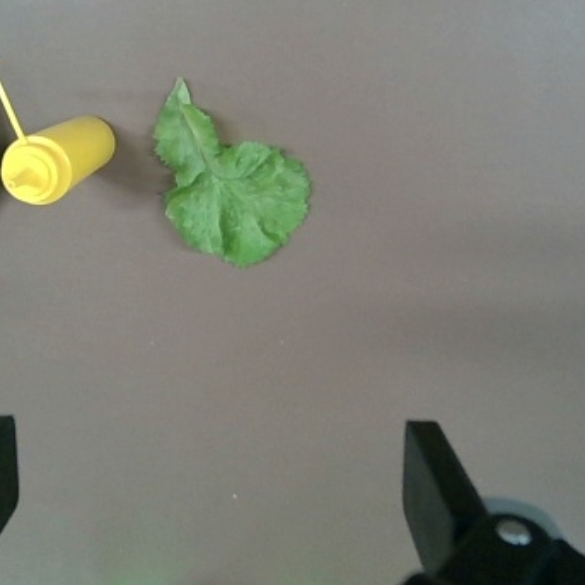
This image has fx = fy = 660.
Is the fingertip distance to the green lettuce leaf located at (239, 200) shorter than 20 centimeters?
No
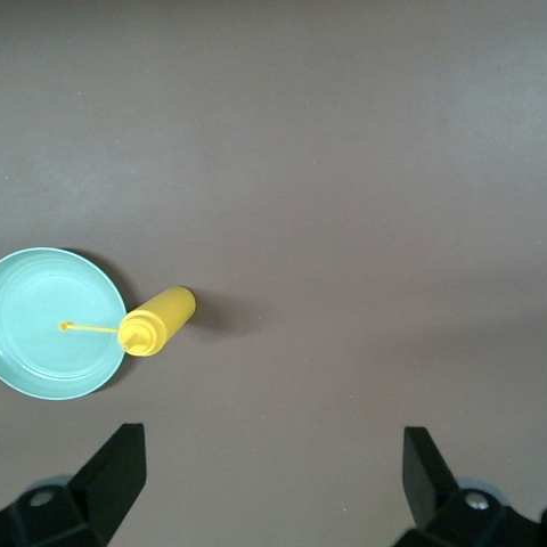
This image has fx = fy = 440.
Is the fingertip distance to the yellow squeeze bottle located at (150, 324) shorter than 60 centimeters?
Yes
